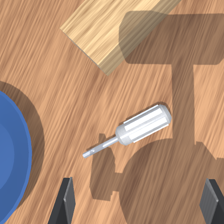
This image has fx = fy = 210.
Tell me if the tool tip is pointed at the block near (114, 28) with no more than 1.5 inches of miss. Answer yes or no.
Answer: No.
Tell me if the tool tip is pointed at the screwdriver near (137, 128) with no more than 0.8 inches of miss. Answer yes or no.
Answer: Yes.
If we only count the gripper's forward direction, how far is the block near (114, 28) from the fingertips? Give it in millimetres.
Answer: Approximately 96 millimetres.
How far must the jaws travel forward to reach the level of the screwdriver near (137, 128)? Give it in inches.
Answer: Approximately 2.2 inches.
